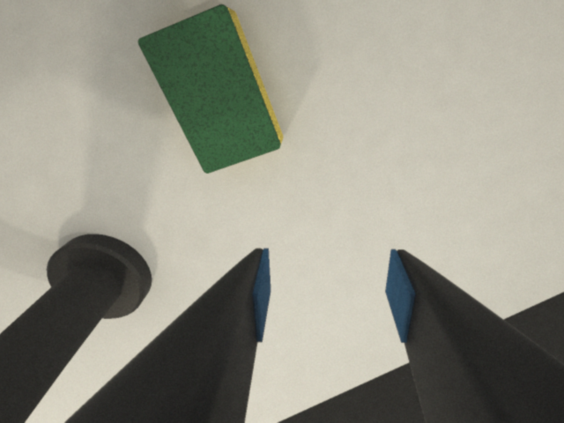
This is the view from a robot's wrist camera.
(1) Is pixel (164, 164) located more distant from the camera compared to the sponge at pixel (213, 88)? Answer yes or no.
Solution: Yes.
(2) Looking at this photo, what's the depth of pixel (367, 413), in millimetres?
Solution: 1511 millimetres.
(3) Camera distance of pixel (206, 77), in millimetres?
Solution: 228 millimetres.
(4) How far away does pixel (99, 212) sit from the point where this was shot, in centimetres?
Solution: 31.9 centimetres.
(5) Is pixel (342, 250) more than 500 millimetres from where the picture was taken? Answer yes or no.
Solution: No.
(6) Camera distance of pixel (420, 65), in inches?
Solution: 9.4 inches.
